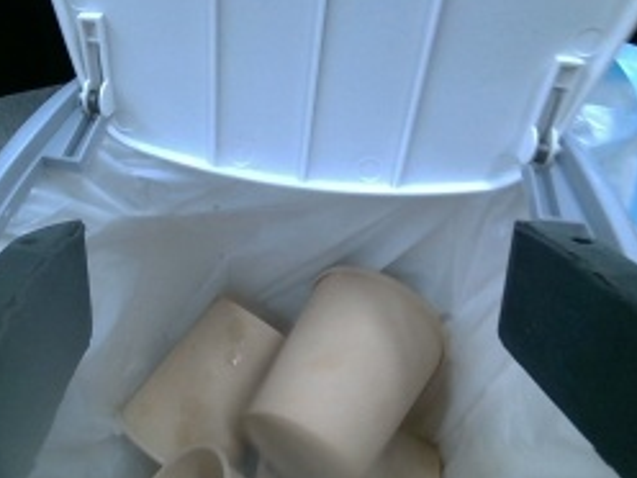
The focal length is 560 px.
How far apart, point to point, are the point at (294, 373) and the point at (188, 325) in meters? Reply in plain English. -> 0.086 m
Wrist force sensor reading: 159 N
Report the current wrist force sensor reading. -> The wrist force sensor reads 159 N.
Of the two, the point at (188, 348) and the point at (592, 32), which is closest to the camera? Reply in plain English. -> The point at (592, 32), it seems.
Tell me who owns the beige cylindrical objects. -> I can't tell who owns them from the photo.
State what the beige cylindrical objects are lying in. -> They are lying in a bin lined with pale plastic.
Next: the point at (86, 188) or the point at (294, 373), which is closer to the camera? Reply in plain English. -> The point at (86, 188).
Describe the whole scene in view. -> The camera looks down into a bin with a raised white lid and a pale plastic liner. Several beige, cup-like cylindrical objects lie at the bottom. Two dark gripper fingers are visible at the left and right edges.
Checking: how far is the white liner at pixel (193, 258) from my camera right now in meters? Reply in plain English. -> Roughly 0.261 m from the viewpoint.
